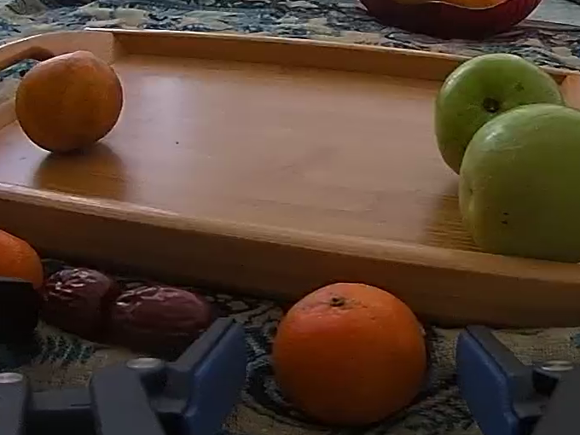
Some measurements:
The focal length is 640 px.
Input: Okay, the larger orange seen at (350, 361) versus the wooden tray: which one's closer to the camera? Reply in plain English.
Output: For the larger orange seen at (350, 361) versus the wooden tray, closer to the camera is the larger orange.
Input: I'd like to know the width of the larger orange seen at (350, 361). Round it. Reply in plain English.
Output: In reality, the larger orange seen at (350, 361) is 0.04 m wide.
